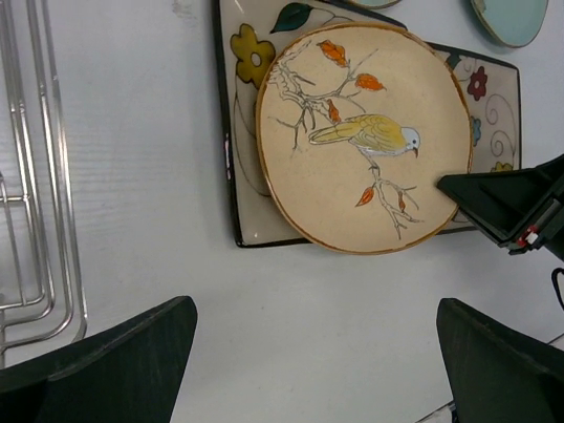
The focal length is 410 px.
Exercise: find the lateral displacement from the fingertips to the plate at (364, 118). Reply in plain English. Best guess: 3.3 cm right.
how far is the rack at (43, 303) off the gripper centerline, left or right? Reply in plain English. Estimate: 18.6 cm left.
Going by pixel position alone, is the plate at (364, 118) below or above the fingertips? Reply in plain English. In the photo, the plate at (364, 118) is above the fingertips.
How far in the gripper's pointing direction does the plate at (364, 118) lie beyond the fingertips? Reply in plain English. 24.2 cm along the approach axis.
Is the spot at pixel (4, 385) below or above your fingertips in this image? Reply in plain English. In the image, the spot at pixel (4, 385) is below the fingertips.
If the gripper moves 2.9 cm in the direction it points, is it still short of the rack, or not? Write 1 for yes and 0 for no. 1
